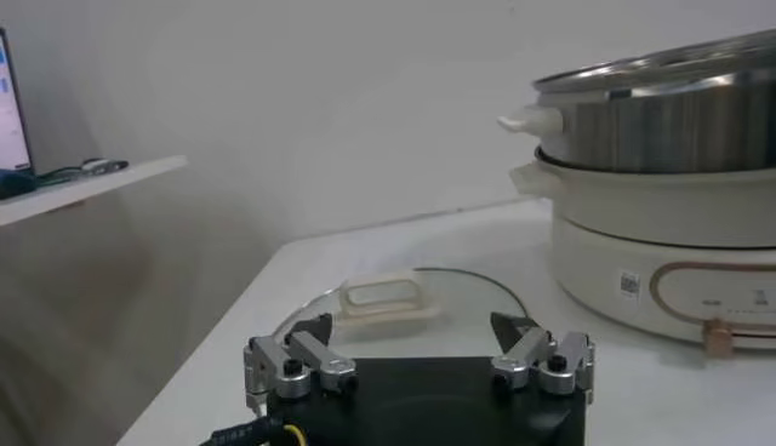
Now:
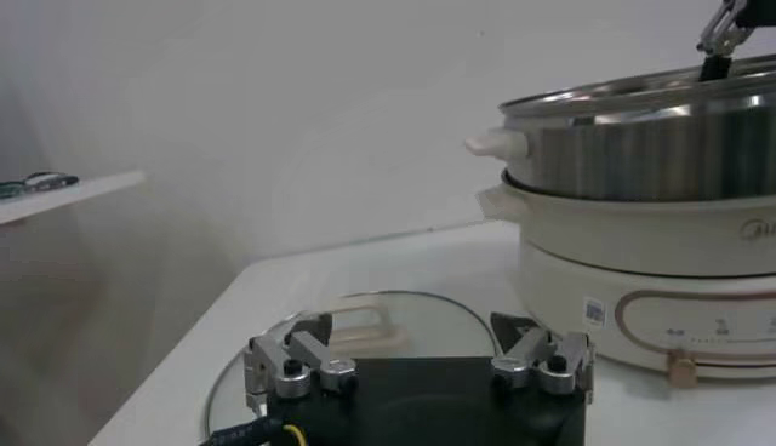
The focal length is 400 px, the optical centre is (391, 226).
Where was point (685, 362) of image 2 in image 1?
[721, 333]
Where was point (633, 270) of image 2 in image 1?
[669, 242]
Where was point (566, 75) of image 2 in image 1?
[601, 50]
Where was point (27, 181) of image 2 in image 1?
[83, 166]
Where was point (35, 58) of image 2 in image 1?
[84, 50]
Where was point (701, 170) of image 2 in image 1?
[743, 140]
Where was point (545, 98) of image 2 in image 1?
[580, 74]
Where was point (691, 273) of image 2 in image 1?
[730, 244]
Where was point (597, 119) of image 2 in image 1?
[634, 92]
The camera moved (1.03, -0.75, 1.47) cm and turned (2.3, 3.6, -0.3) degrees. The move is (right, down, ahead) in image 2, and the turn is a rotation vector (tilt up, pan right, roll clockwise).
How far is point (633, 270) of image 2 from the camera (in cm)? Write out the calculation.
In image 1: (669, 242)
Lens distortion: small
Corrected for the turn = (669, 242) rotated by (-2.3, -3.6, 0.3) degrees = (634, 258)
Parallax in y = 258 - 270 = -12 px
Pixels from centre = 258 - 226 = 32 px
Depth = (focal length * move down - pixels from centre * move ahead) / parallax = (400 * (-0.75) - 32 * 1.47) / (-12) = (-300 - 47.04) / (-12) = -347.04 / (-12) = 28.9 cm
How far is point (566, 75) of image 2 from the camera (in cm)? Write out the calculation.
In image 1: (601, 50)
Lens distortion: small
Corrected for the turn = (601, 50) rotated by (-2.3, -3.6, 0.3) degrees = (568, 75)
Parallax in x = 568 - 566 = 2 px, too small to triangulate
Depth by eye ≈ 66.2 cm
